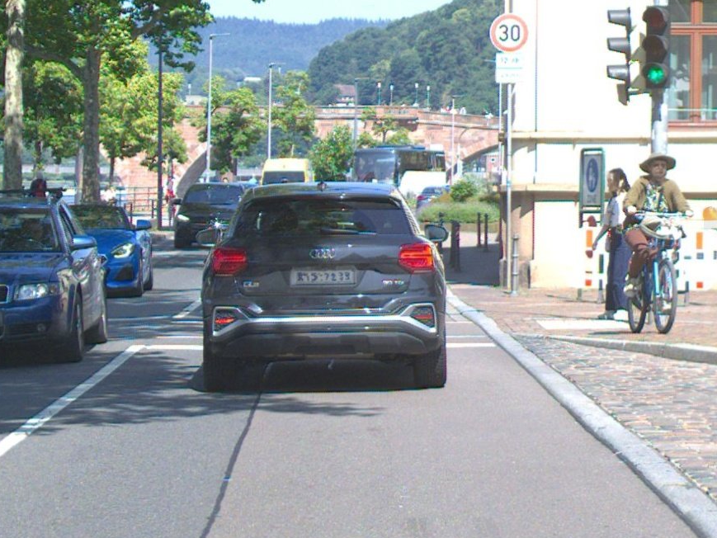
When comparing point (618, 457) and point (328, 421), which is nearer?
point (618, 457)

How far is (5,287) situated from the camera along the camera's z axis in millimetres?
24028

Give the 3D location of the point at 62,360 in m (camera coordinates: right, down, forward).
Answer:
(-2.57, 0.79, 24.50)

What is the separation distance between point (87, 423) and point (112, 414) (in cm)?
62

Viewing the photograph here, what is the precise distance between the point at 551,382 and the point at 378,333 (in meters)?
1.93

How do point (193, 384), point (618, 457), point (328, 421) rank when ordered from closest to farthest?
point (618, 457), point (328, 421), point (193, 384)

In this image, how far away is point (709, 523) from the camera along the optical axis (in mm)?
12298

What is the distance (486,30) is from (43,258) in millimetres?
19286

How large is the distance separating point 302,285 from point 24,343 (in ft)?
17.9

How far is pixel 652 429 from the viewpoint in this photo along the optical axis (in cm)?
1656

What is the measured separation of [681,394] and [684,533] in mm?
7110

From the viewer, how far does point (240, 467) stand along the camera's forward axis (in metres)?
15.0

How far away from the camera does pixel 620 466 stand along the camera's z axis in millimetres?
14746

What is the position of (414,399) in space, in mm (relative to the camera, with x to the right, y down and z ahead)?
(388, 902, 19691)

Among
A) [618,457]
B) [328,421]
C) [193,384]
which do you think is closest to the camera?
[618,457]

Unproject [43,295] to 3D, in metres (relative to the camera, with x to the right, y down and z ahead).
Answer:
(-2.67, 0.22, 23.98)

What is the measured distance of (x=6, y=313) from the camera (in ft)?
78.5

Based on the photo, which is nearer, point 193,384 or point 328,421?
point 328,421

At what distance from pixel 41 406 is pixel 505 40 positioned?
24059mm

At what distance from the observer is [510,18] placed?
42.6 m

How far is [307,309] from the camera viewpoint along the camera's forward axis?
1955cm

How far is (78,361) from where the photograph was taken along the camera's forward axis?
79.3 feet

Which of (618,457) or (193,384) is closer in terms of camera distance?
(618,457)
